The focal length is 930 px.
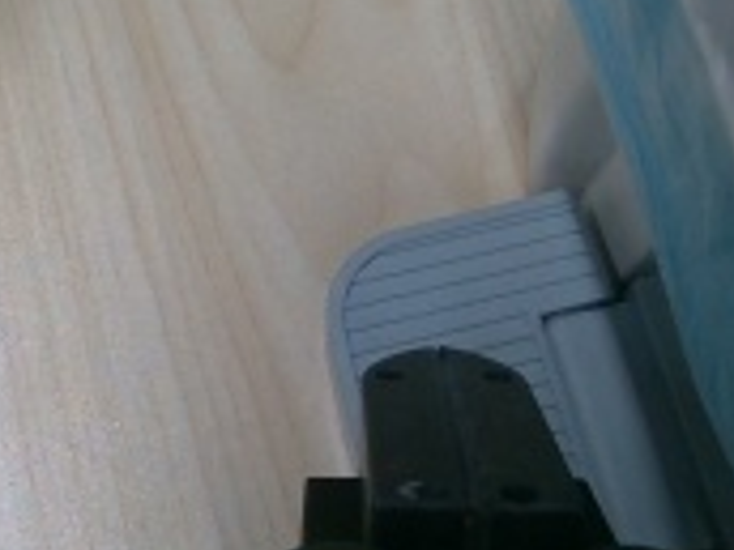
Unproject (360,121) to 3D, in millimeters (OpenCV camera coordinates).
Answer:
(-1, -23, 145)

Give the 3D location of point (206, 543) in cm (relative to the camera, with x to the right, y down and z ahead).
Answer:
(-2.0, 3.4, 11.4)

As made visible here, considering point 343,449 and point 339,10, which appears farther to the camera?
point 339,10

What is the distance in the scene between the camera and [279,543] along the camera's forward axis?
0.377 feet

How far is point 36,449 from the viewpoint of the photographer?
11.5 cm

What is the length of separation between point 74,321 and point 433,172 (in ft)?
0.188

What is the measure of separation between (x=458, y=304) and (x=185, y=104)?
0.053 metres

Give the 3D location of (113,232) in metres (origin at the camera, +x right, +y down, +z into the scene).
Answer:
(-0.036, -0.006, 0.130)

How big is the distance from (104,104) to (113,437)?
51 millimetres

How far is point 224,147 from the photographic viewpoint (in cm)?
13.9

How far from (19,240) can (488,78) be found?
0.251 feet

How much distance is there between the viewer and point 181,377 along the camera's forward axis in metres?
0.123

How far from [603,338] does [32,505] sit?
2.96 inches

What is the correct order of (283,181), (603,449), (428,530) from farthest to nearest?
(283,181)
(603,449)
(428,530)

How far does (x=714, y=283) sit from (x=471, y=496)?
0.032 metres

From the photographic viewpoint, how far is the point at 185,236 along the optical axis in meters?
0.132

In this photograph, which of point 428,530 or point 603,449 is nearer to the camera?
point 428,530

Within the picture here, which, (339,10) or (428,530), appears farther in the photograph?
(339,10)

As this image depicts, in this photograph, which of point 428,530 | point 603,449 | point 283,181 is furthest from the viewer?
point 283,181

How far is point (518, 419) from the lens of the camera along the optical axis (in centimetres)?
8.4

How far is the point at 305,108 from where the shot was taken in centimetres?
14.4

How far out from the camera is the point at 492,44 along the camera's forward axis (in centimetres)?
15.6

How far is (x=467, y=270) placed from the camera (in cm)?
12.2
